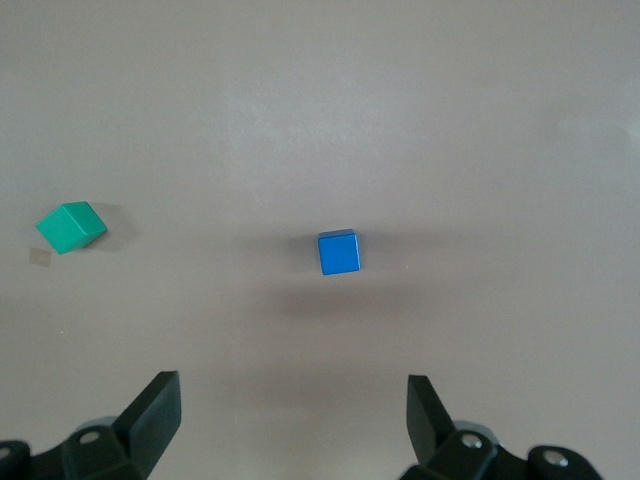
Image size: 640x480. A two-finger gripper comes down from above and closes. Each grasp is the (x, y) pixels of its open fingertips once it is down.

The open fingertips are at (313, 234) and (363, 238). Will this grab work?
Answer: Yes

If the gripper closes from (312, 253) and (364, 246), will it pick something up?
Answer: Yes

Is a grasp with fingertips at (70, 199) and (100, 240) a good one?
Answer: Yes

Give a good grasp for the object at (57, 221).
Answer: [[53, 205], [92, 253]]

